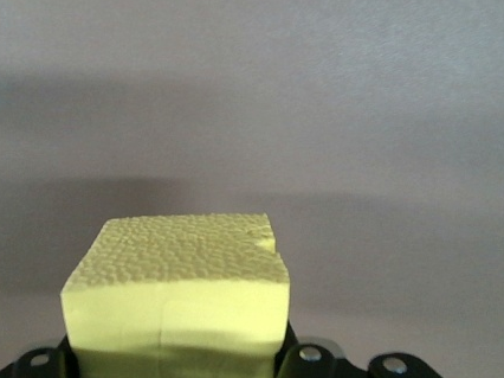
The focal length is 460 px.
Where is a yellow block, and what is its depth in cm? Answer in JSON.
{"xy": [175, 300], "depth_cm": 11.1}
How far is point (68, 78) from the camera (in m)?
0.25
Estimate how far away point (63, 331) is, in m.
0.27
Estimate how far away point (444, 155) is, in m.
0.26
